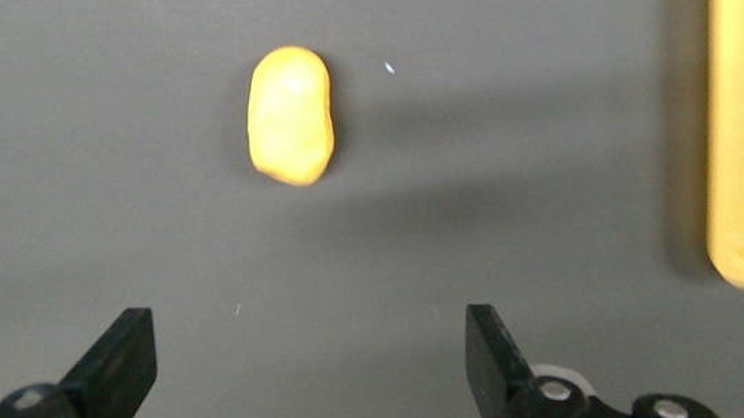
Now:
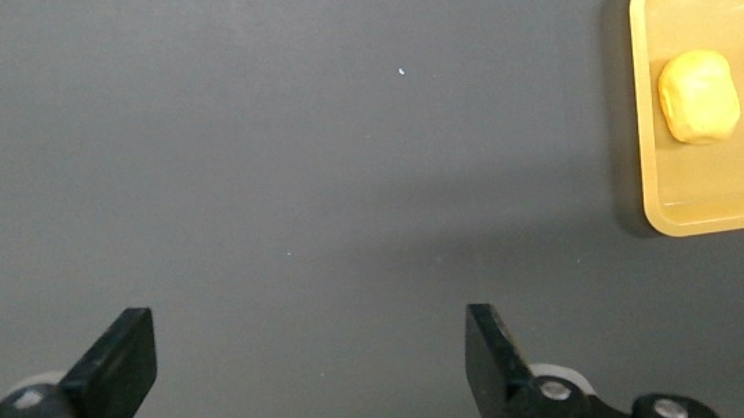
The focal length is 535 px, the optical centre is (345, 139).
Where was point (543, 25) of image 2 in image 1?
[588, 3]
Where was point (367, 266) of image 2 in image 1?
[342, 324]
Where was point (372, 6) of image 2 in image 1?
out of view
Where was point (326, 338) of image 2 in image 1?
[289, 414]
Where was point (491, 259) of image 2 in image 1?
[505, 313]
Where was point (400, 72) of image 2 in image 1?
[387, 68]
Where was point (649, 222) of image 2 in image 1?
[709, 263]
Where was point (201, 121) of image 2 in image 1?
[108, 137]
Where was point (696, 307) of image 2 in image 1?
out of view
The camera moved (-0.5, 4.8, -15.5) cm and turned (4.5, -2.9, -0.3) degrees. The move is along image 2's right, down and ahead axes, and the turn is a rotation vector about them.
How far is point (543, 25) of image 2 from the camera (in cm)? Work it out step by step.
Match in image 1: (588, 3)
Lens distortion: small
Corrected for the turn = (588, 3) rotated by (-4.5, 2.9, 0.3) degrees = (618, 46)
Disparity in x = 618 − 543 = 75 px
Pixels from centre = 618 − 345 = 273 px
Depth = (focal length × move right − pixels from centre × move ahead) / disparity = (535 × (-0.5) − 273 × (-15.5)) / 75 = (-267.5 − (-4231.5)) / 75 = 3964 / 75 = 52.9 cm
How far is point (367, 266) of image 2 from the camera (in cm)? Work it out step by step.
Match in image 1: (342, 324)
Lens distortion: small
Corrected for the turn = (342, 324) rotated by (-4.5, 2.9, 0.3) degrees = (368, 373)
Disparity in y = 373 − 266 = 107 px
Pixels from centre = 373 − 139 = 234 px
Depth = (focal length × move down − pixels from centre × move ahead) / disparity = (535 × 4.8 − 234 × (-15.5)) / 107 = (2568 − (-3627)) / 107 = 6195 / 107 = 57.9 cm
